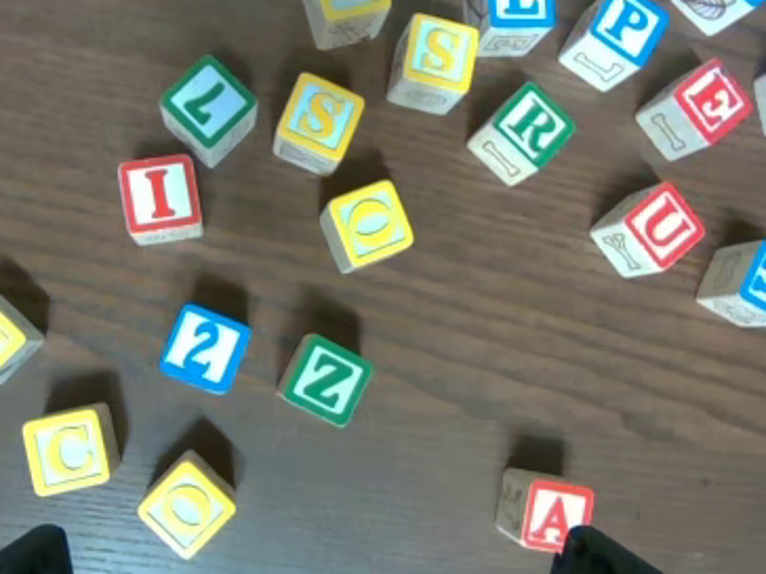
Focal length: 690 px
<question>Turn the picture upside down. Is the yellow cube at [188, 507] now to the left or right of the green block at [329, 375]?</question>
<answer>right</answer>
<question>Suppose the photo is turned upside down. Does the green block at [329, 375] end up nearer the bottom than the yellow cube at [188, 507]?</question>
<answer>yes</answer>
<question>If the yellow cube at [188, 507] were pushed straight away from the yellow block at [440, 43], which way would it move from the camera's view, left or right?</question>
<answer>left</answer>
